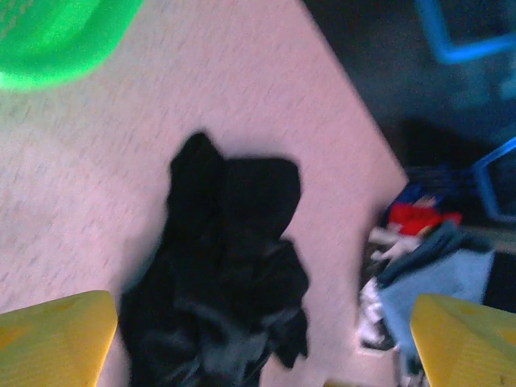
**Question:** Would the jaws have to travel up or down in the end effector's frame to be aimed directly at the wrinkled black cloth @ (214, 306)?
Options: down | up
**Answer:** down

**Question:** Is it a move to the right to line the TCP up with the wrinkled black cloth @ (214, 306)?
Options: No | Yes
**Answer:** No

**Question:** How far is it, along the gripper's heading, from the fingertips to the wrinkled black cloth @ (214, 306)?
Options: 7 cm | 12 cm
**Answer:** 12 cm

